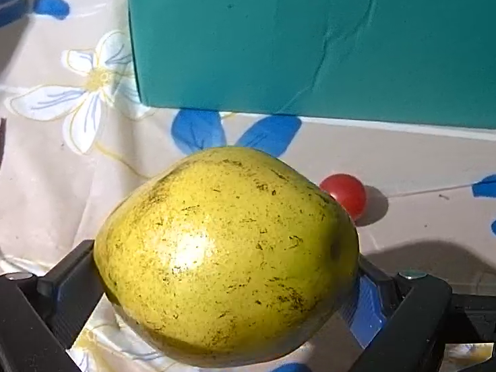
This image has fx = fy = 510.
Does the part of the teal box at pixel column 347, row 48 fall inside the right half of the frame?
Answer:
Yes.
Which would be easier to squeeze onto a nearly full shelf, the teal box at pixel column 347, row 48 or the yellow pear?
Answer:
The yellow pear.
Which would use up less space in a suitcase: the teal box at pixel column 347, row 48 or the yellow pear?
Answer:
The yellow pear.
